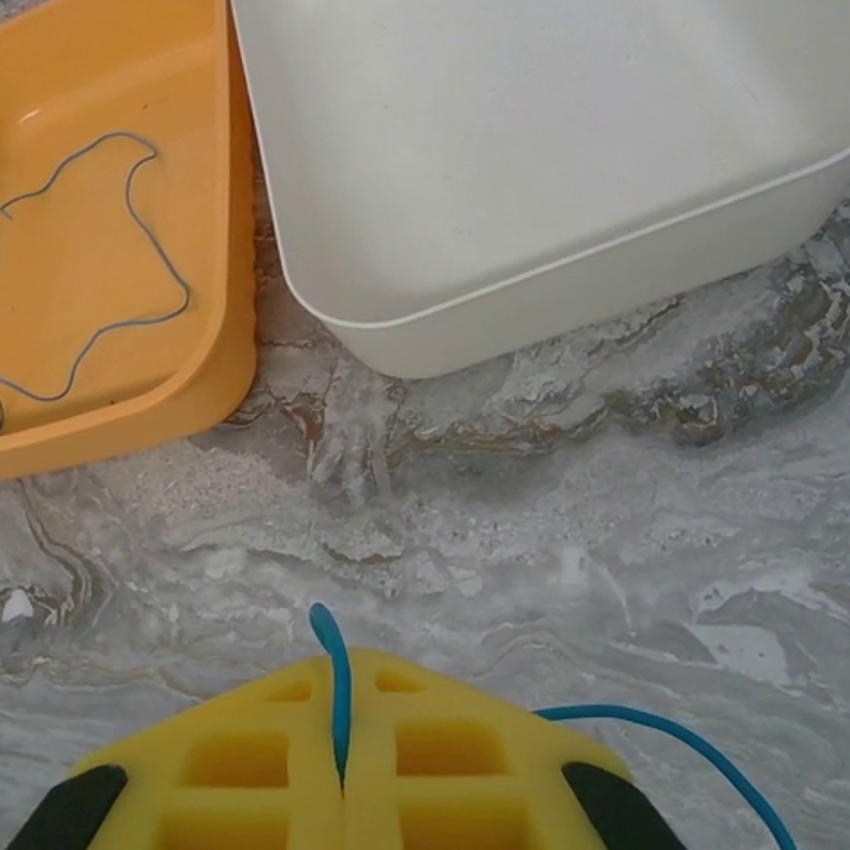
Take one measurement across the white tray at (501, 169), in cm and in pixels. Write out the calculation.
Real size ≈ 24.6 cm
Edges: (269, 183), (847, 183)
Size in the image = 847 - 269 = 578 px
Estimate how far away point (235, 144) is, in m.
0.39
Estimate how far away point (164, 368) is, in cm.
41.6
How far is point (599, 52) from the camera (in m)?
0.40
